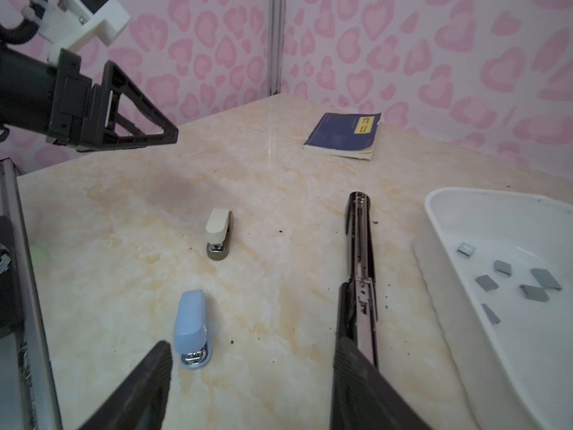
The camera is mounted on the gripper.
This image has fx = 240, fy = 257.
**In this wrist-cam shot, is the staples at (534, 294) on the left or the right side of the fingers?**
My answer: right.

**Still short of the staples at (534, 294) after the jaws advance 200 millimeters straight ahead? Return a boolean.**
false

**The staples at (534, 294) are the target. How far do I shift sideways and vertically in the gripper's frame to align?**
You'd move 292 millimeters to the right and 90 millimeters down.

